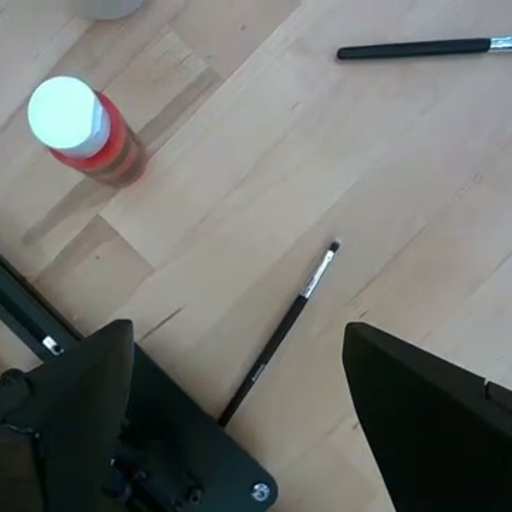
How much farther forward along the gripper's pointing direction is the white lid than the fingertips? (Unit: cm) No need to be exact.
8 centimeters.
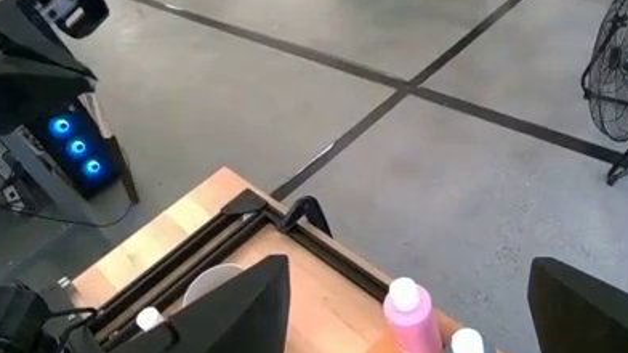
How much farther forward along the gripper's pointing direction is the pink bottle at column 409, row 313 than the fingertips? (Unit: cm) No need to be exact.
35 centimeters.
